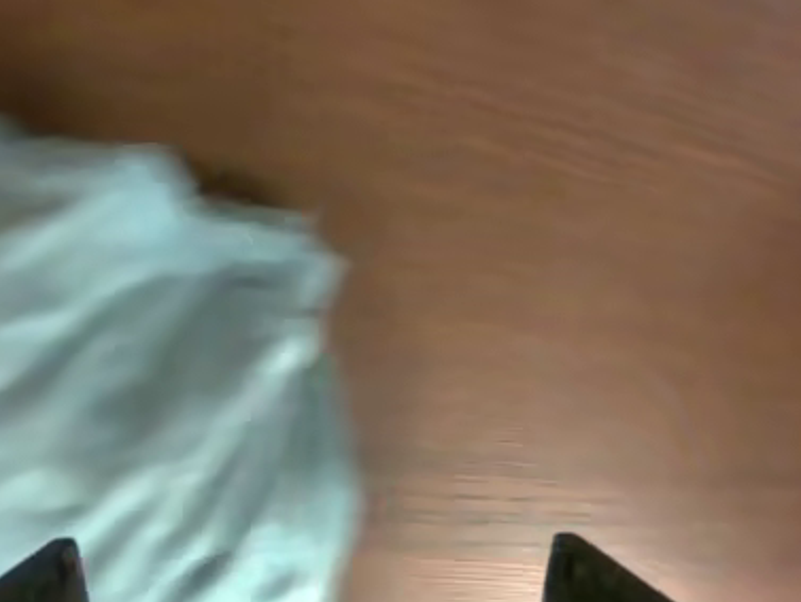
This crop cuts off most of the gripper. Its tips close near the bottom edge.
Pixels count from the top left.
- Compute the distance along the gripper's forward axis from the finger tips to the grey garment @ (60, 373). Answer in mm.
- 95 mm.
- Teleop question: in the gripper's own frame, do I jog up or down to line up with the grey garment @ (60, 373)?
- Down.
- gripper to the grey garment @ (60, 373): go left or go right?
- Left.
